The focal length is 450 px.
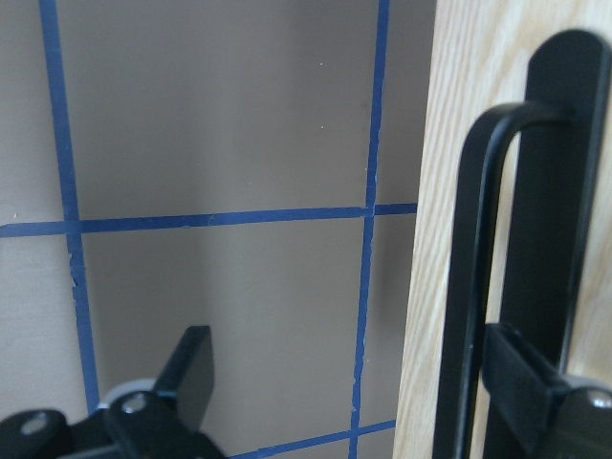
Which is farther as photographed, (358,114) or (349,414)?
(349,414)

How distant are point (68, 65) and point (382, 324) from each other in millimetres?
338

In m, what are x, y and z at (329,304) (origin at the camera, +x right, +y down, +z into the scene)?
(0.014, 0.071, 0.413)

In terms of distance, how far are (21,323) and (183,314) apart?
116 millimetres

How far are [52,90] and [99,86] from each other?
0.098 ft

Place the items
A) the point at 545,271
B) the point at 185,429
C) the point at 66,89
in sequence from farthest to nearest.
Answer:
the point at 66,89
the point at 545,271
the point at 185,429

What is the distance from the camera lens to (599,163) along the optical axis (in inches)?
5.79

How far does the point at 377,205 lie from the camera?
40.1 centimetres

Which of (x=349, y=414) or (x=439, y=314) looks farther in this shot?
(x=349, y=414)

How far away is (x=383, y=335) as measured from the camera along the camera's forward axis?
0.443 metres

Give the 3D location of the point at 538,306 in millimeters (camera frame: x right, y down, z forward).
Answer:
(83, 29, 165)

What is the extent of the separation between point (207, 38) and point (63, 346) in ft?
0.846

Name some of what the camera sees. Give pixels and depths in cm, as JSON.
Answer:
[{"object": "long black bar handle", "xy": [469, 286], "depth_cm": 13.5}]

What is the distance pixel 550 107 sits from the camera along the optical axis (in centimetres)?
14.5

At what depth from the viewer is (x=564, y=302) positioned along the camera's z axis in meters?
0.156

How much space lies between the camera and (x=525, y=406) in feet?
0.377

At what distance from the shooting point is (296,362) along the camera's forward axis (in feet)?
1.373

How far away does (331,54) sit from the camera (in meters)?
0.352
